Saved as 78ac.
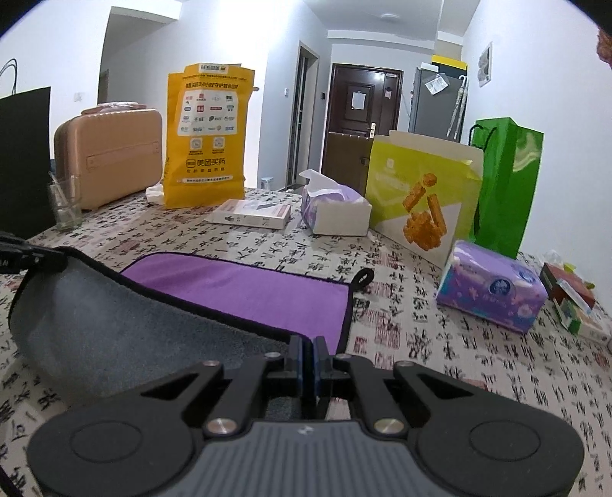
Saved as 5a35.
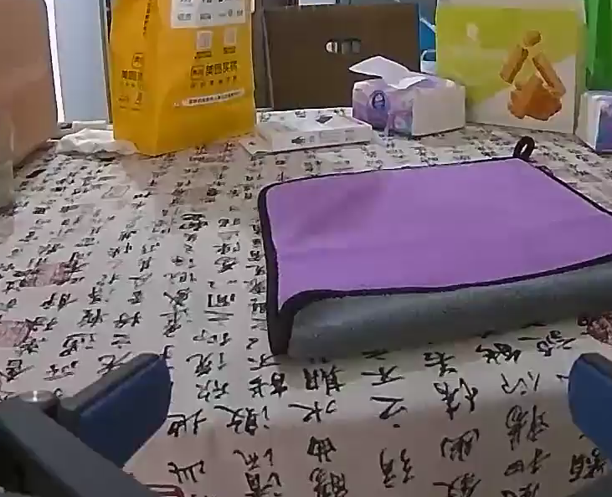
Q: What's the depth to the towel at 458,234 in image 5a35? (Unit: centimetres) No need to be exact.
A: Around 48 centimetres
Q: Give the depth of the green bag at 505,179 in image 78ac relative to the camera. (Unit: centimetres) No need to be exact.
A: Around 37 centimetres
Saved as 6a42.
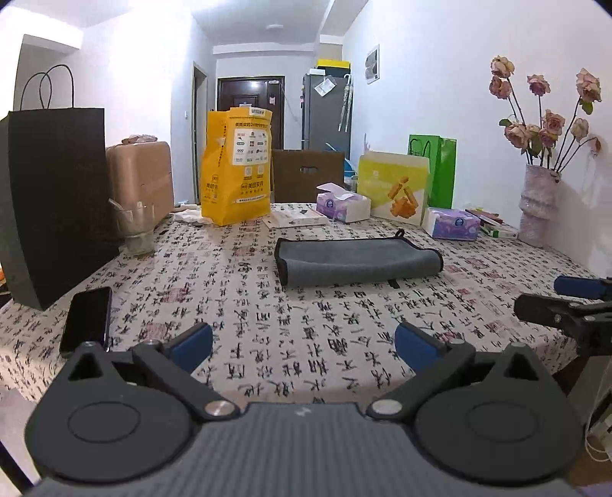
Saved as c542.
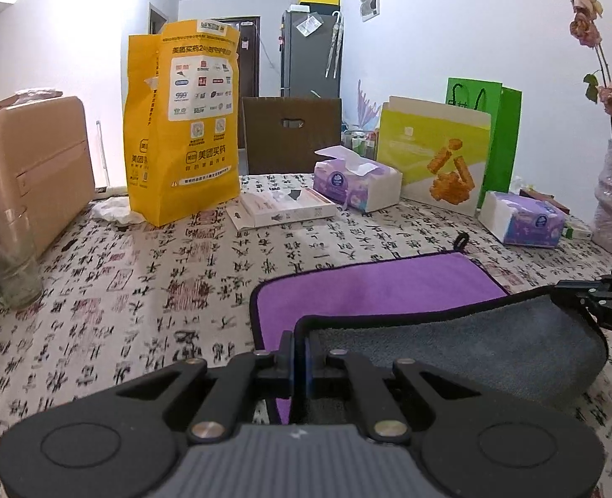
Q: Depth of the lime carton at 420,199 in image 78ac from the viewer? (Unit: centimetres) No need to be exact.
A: Around 42 centimetres
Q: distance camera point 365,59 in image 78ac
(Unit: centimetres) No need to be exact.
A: Around 363 centimetres
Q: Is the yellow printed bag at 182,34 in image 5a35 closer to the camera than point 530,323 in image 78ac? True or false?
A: False
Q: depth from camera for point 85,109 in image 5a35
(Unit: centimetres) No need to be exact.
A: Around 338 centimetres
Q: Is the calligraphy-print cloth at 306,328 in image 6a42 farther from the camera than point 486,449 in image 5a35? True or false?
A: True
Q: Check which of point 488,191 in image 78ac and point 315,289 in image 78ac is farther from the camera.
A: Point 488,191 in image 78ac
